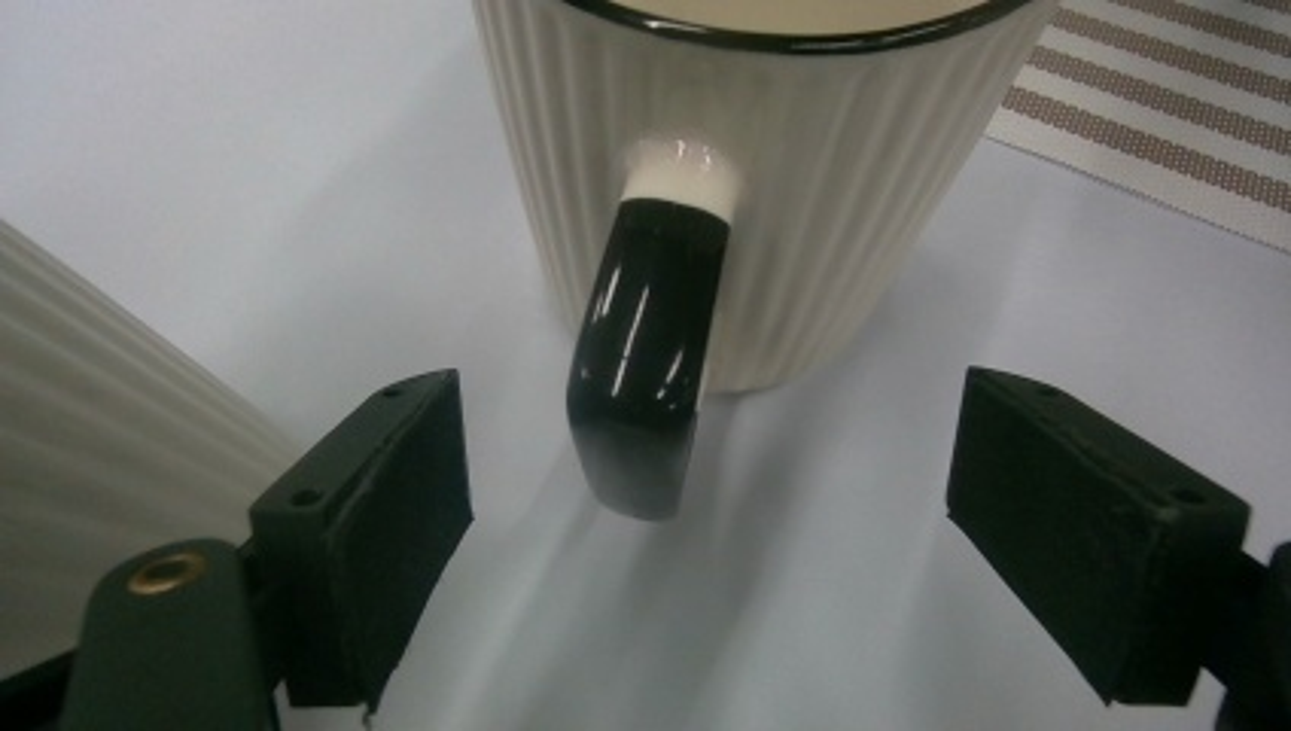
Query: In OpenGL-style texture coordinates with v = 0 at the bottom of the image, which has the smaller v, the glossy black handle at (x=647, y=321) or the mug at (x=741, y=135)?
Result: the glossy black handle
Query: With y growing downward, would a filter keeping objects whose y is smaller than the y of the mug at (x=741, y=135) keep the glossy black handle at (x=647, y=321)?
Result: no
